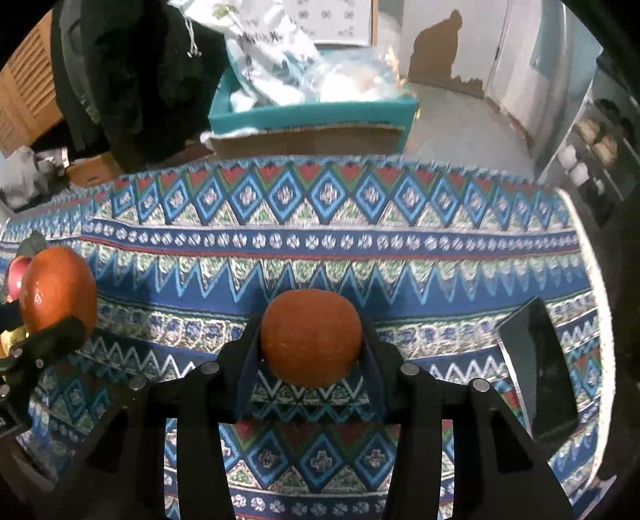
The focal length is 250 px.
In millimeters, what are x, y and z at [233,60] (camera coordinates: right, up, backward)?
(-148, 352, -313)

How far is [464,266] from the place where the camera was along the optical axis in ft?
0.625

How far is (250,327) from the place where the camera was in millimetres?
103

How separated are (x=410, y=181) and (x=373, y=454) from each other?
0.728ft

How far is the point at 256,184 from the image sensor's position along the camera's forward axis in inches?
8.22

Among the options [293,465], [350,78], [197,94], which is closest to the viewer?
[293,465]

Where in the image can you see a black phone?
(536,362)

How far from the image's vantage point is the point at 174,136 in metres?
0.586

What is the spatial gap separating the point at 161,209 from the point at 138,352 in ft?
0.442

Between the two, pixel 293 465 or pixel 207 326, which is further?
pixel 207 326

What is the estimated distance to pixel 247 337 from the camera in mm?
96

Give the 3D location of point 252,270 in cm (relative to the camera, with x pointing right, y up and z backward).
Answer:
(-5.2, -0.8, -18.9)

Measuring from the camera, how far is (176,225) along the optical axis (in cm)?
19.9

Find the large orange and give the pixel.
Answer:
(58, 293)

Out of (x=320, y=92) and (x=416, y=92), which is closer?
(x=320, y=92)

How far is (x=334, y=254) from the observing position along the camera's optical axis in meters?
0.194

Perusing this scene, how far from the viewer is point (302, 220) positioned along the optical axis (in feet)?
0.661

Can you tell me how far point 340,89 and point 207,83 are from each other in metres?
0.288

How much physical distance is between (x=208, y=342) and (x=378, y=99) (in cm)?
42.1
